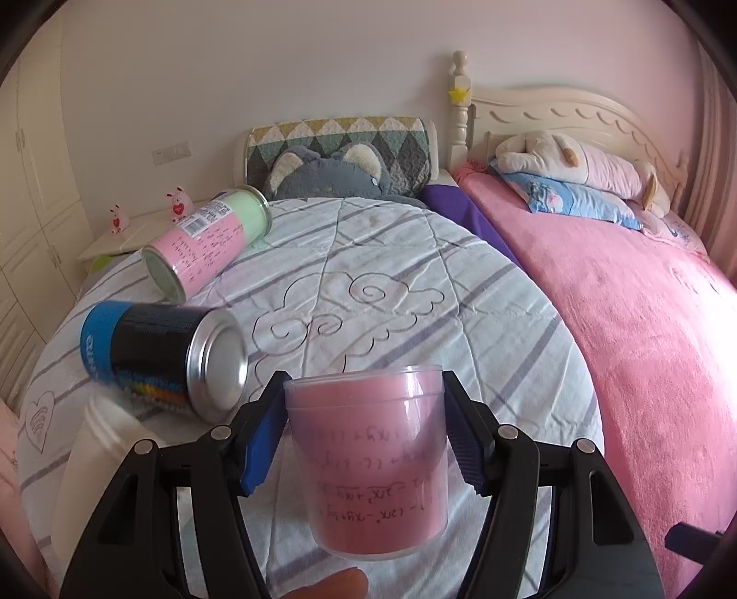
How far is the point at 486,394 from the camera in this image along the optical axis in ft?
0.495

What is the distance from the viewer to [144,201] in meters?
1.155

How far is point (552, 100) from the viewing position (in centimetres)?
76.6

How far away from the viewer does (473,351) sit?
0.577ft

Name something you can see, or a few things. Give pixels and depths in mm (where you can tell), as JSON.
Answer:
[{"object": "pink blanket", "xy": [622, 323]}, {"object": "white bottle", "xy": [96, 460]}, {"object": "striped quilt", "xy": [414, 286], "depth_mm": 231}]

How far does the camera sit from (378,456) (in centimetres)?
7.9

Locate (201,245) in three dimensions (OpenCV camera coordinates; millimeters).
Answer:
(-140, -51, 216)

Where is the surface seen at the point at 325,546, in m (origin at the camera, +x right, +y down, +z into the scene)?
(-0.014, 0.092, 0.078)

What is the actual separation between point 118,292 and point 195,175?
1169mm

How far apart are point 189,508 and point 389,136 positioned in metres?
1.051

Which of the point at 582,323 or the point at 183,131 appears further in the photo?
the point at 183,131

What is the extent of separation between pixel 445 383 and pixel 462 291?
13.8cm

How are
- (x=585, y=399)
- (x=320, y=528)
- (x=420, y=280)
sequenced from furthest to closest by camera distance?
(x=420, y=280) > (x=585, y=399) > (x=320, y=528)

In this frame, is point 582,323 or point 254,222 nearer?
point 254,222

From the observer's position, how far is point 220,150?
103.4 centimetres

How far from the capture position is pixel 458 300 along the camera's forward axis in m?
0.216

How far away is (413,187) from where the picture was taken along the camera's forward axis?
2.951 feet

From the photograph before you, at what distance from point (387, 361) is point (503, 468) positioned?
116mm
